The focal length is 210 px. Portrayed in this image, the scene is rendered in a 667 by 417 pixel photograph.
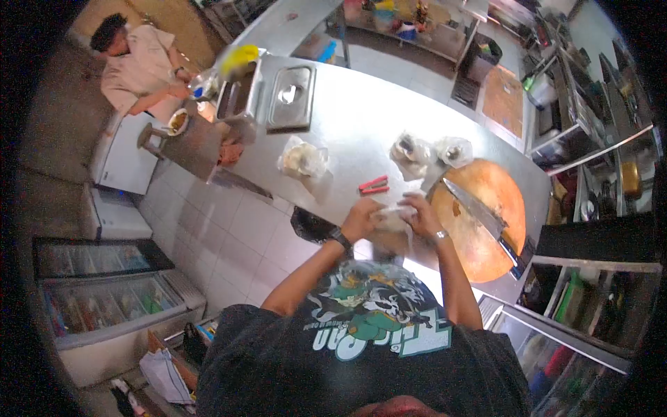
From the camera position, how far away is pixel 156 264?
55.74 inches

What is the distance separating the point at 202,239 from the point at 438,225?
1.81 meters

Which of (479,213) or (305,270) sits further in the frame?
(479,213)

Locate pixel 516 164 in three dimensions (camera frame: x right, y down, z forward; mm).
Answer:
(651, -166, 579)

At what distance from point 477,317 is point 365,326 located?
1.015 feet

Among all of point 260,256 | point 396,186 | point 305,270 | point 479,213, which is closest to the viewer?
point 305,270

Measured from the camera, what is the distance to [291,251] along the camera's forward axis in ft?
4.64

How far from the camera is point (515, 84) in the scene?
133.9cm

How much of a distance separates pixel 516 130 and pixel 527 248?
4.638 feet

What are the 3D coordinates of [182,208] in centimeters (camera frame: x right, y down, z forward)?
(-144.4, -1.5, 156.4)

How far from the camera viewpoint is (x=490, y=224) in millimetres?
543

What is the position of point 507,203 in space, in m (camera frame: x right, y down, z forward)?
(0.540, -0.019, 0.540)

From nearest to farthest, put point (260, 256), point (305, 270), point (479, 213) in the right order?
point (305, 270)
point (479, 213)
point (260, 256)

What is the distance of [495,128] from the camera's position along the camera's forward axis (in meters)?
1.35

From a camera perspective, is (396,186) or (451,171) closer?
(451,171)

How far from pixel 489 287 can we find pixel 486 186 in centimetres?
35.2

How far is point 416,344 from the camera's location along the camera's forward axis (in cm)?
22.6

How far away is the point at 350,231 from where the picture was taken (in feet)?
1.70

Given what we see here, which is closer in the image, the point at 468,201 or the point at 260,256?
the point at 468,201

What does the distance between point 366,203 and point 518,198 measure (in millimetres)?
540

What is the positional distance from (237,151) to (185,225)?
1.37m

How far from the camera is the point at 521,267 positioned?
558 mm

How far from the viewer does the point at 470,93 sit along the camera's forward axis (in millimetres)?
1373
